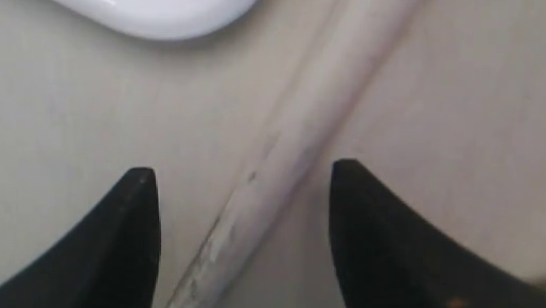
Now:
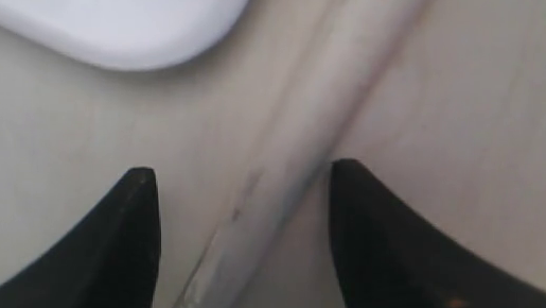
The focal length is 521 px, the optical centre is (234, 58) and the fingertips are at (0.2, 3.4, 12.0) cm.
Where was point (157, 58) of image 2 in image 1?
[183, 30]
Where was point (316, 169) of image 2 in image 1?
[328, 135]
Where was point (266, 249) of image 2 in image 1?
[278, 211]
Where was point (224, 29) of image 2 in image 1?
[247, 4]
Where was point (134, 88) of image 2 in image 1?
[159, 56]
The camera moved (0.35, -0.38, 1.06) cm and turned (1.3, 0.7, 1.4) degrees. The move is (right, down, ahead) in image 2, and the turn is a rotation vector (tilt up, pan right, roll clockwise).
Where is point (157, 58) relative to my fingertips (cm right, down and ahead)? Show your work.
Match in image 1: (183, 30)
Lens distortion: small
Corrected for the turn = (183, 30) rotated by (-1.3, -0.7, -1.4) degrees = (176, 43)
Shift in x = 176 − 157 = 19 px
Pixels from centre = 176 − 234 = -58 px
Depth = (focal length × move right − pixels from centre × move ahead) ÷ shift = (521 × 0.35 − (-58) × 1.06) ÷ 19 = (182.35 − (-61.48)) ÷ 19 = 243.83 ÷ 19 = 12.8 cm
Right of the camera = (x − centre x) × depth ÷ focal length = (157 − 234) × 12.8 ÷ 521 = -1.9 cm
Down from the camera = (y − centre y) × depth ÷ focal length = (58 − 58) × 12.8 ÷ 521 = 0.0 cm
Offset = (right, down, depth) − fingertips = (-1.9, 0.0, 12.8) − (0.2, 3.4, 12.0) = (-2.1, -3.4, 0.8) cm
Would closing now pinch that exact spot? no
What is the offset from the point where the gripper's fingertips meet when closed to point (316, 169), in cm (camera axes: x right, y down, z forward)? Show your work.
Match in image 1: (328, 135)
Lens distortion: small
Corrected for the turn = (328, 135) rotated by (-1.3, -0.7, -1.4) degrees = (324, 145)
Shift in y = 145 − 169 = -24 px
Pixels from centre = 145 − 58 = 87 px
Depth = (focal length × move down − pixels from centre × move ahead) ÷ shift = (521 × (-0.38) − 87 × 1.06) ÷ (-24) = (-197.98 − 92.22) ÷ (-24) = -290.2 ÷ (-24) = 12.1 cm
Right of the camera = (x − centre x) × depth ÷ focal length = (316 − 234) × 12.1 ÷ 521 = 1.9 cm
Down from the camera = (y − centre y) × depth ÷ focal length = (169 − 58) × 12.1 ÷ 521 = 2.6 cm
Offset = (right, down, depth) − fingertips = (1.9, 2.6, 12.1) − (0.2, 3.4, 12.0) = (1.7, -0.8, 0.1) cm
Would closing now pinch that exact spot? yes
